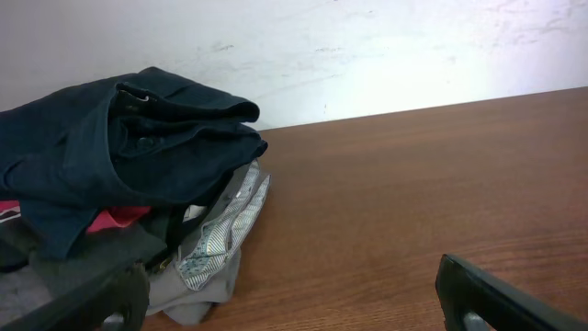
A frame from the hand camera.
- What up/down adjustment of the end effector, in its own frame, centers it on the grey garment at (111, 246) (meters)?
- Down 0.093m
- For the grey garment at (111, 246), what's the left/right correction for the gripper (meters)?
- Left 0.150m
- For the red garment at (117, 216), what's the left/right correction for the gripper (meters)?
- Left 0.153m
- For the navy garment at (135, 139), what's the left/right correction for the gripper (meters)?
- Left 0.140m
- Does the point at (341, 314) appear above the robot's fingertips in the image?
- Nope
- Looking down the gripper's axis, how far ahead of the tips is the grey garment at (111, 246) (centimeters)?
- 11.7cm
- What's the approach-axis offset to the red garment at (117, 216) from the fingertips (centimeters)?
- 13.8cm
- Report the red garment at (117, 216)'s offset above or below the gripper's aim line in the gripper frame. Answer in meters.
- Down 0.079m
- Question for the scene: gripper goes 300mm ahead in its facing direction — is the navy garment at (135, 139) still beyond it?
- Nope
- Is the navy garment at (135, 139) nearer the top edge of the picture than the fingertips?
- Yep
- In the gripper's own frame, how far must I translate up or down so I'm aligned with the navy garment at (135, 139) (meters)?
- Down 0.021m
